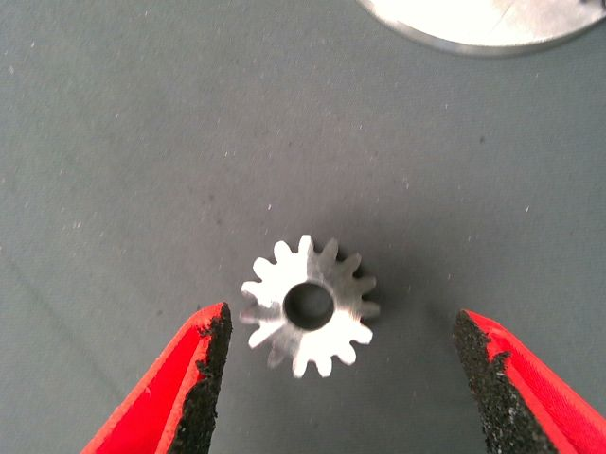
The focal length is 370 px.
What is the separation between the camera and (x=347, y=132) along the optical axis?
13.4cm

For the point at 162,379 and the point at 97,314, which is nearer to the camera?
the point at 162,379

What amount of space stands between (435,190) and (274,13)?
0.089m

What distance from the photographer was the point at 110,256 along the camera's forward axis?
133mm

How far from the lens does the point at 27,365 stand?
5.21 inches

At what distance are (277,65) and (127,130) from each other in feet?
0.200

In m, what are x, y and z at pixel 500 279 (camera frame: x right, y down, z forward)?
(0.068, 0.017, 0.130)

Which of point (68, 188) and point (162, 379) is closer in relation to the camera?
point (162, 379)

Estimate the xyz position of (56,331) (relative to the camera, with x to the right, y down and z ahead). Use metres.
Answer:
(-0.092, 0.037, 0.133)

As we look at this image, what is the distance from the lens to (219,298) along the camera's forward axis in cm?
13.1

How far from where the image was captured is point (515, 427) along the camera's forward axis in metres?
0.069

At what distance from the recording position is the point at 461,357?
0.316 feet

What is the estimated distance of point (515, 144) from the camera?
0.435 feet

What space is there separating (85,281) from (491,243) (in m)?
0.148

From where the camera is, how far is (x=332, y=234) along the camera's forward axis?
0.132 metres

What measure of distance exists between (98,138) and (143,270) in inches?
2.05

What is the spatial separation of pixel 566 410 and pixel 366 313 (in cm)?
6.9

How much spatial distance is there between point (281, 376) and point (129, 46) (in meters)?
0.135

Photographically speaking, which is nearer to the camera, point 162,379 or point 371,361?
point 162,379

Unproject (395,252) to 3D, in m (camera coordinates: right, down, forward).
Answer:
(0.031, 0.008, 0.131)

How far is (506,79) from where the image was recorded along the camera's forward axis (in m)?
0.134
